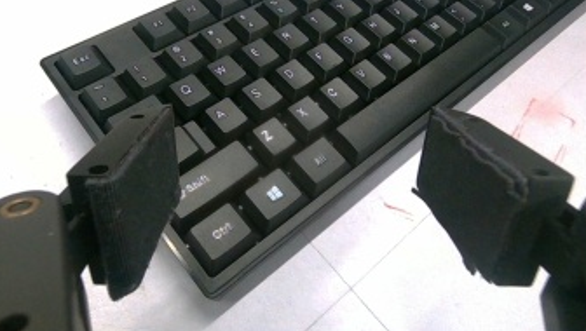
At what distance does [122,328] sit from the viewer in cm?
12.6

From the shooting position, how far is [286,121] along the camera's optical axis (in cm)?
16.0

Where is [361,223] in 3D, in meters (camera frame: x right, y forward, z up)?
(0.028, 0.159, -0.024)

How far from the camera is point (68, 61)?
6.09 inches

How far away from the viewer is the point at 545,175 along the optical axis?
7.7 centimetres

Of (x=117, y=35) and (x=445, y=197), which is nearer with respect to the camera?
(x=445, y=197)

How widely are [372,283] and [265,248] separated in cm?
4.5

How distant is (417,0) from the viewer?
20.6 centimetres

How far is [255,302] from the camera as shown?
0.137m

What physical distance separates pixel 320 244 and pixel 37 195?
104mm

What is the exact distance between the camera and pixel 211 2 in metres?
0.185

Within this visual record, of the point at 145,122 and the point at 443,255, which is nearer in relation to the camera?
the point at 145,122

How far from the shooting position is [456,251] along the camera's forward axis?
159 millimetres

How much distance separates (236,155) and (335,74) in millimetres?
65

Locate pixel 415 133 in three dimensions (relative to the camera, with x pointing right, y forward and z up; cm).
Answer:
(5.5, 17.2, 1.4)

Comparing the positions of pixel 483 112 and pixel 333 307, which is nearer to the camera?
pixel 333 307

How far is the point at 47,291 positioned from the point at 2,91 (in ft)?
0.527

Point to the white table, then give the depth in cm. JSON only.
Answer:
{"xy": [445, 305], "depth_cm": 14.7}
